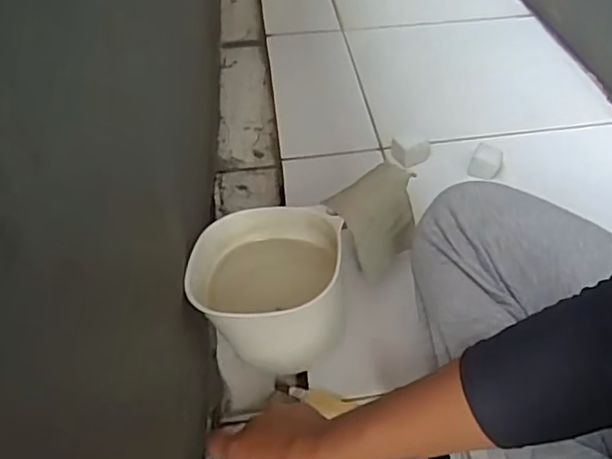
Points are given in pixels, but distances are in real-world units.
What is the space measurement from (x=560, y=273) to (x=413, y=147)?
0.420m

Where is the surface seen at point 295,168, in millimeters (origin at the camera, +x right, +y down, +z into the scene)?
(-14, -89, 882)

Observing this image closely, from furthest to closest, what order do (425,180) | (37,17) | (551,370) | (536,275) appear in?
(425,180) > (37,17) > (536,275) > (551,370)

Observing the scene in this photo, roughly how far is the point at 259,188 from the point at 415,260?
0.350 meters

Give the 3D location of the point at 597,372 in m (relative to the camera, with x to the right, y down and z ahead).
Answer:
(0.168, 0.083, 0.334)

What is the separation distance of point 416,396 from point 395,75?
0.955 m

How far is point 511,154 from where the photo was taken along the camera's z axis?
0.873 metres

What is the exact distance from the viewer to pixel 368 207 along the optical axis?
2.061 feet

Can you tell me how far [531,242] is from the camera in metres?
0.459

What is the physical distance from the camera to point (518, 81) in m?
1.299

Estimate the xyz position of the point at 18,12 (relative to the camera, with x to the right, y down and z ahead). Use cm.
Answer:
(-22.8, -17.4, 51.0)

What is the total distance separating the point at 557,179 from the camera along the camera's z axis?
878mm

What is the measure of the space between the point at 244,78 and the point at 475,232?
68.1cm

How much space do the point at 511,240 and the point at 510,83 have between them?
95.5 cm

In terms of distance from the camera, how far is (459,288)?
0.474 meters

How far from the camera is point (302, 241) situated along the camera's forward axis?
0.648 m

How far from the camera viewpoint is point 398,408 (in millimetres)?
411

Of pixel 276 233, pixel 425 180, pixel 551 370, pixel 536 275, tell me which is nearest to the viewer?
pixel 551 370

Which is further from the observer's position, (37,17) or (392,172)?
(392,172)

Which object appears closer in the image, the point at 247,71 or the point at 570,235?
the point at 570,235

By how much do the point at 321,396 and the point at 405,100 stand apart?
88.0 cm

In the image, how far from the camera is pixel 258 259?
646 mm

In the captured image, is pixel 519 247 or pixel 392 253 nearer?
pixel 519 247
